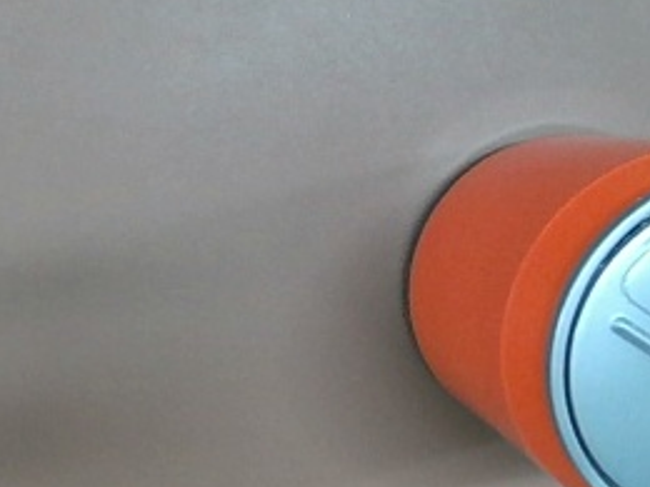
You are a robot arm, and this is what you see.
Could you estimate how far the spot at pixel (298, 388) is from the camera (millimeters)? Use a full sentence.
The camera is separated from the spot at pixel (298, 388) by 622 millimeters.

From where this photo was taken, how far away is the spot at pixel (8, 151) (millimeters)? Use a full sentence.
The camera is separated from the spot at pixel (8, 151) by 571 millimeters.

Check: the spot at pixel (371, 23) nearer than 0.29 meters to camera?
no

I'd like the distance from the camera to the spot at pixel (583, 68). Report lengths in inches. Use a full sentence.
From the viewpoint of this photo, the spot at pixel (583, 68) is 24.6 inches away.

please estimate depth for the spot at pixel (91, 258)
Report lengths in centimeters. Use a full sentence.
The spot at pixel (91, 258) is at a depth of 58.8 centimeters.

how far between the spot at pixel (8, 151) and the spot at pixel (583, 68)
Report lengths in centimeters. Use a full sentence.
Measured point to point, the spot at pixel (8, 151) and the spot at pixel (583, 68) are 35.1 centimeters apart.

